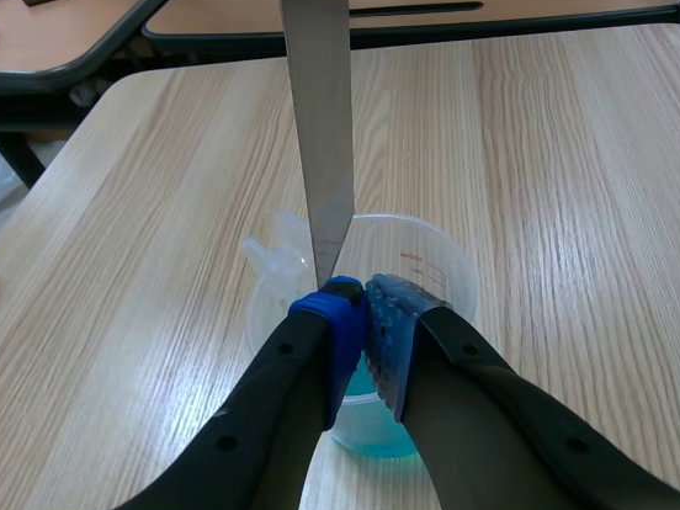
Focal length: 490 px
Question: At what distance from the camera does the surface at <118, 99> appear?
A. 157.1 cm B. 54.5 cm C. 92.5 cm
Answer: B

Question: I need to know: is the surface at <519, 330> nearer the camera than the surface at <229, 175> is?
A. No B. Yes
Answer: B

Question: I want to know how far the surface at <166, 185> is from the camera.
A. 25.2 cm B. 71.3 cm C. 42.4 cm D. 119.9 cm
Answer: C

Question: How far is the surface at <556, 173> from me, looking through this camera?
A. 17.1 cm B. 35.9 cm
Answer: B

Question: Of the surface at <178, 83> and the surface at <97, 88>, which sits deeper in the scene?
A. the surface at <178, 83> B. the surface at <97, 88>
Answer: B

